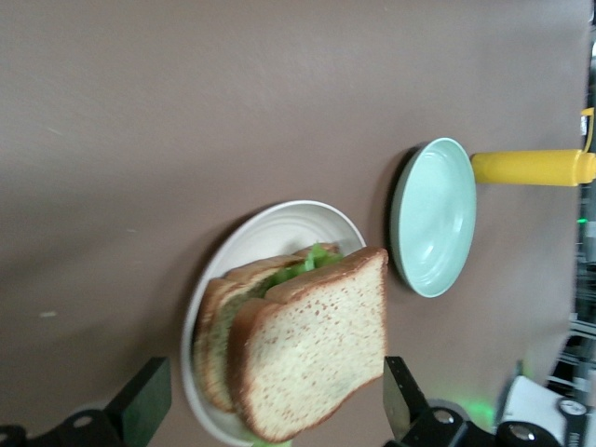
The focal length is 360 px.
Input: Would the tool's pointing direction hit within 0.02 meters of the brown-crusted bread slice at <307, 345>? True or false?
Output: false
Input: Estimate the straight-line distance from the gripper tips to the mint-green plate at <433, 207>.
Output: Roughly 0.366 meters.
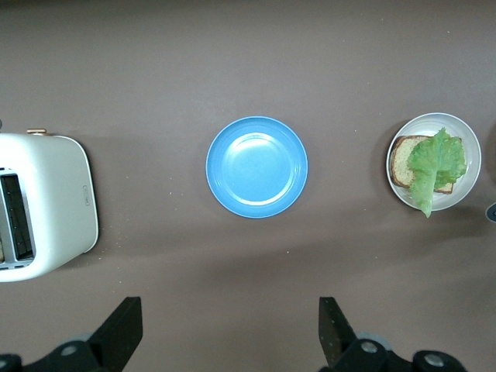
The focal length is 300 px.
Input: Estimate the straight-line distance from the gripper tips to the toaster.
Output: Roughly 0.408 meters.
